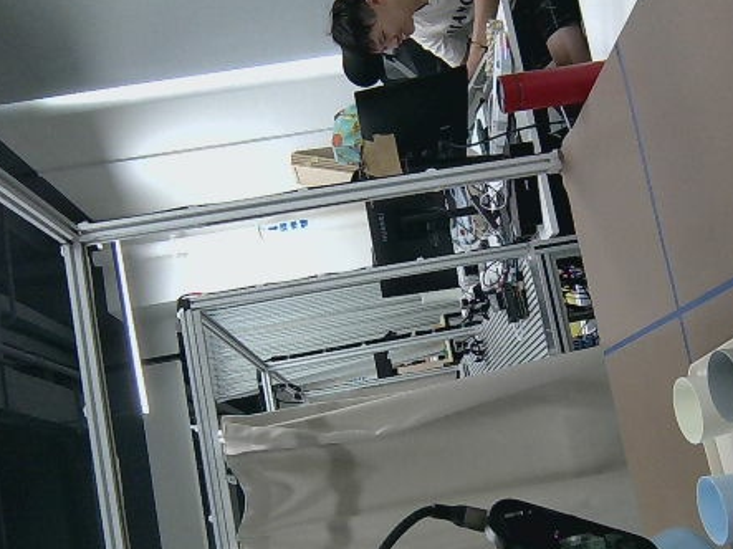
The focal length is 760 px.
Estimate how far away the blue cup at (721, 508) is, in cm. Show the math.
Real span ≈ 7.2 cm
Edges: (716, 476), (727, 543)
Span in the image = √((727 - 716)² + (543 - 476)²) = 68 px
Distance = focal length × real span / span in the image = 760 × 7.2 / 68 = 80.5 cm
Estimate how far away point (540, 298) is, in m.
2.085
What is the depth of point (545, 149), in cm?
208.1
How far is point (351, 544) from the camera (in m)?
1.924
